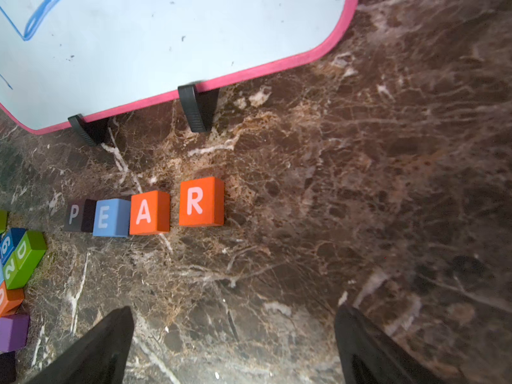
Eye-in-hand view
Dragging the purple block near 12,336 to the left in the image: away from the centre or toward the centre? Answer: away from the centre
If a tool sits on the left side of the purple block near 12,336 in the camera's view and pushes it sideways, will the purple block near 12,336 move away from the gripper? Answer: no
